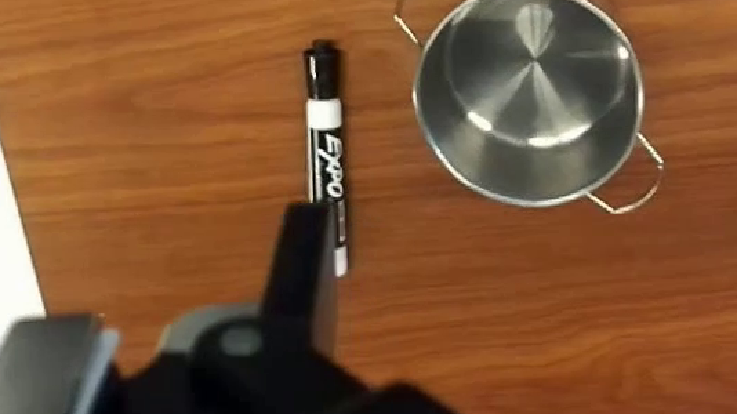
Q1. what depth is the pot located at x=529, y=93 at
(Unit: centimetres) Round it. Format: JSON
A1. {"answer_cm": 47}

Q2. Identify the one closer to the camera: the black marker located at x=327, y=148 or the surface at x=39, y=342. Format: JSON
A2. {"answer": "surface at x=39, y=342"}

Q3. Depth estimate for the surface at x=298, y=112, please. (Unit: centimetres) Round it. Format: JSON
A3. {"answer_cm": 51}

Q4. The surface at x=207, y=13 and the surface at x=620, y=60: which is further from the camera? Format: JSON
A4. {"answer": "surface at x=207, y=13"}

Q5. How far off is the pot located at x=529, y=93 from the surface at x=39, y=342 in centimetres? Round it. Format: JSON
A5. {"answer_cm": 38}

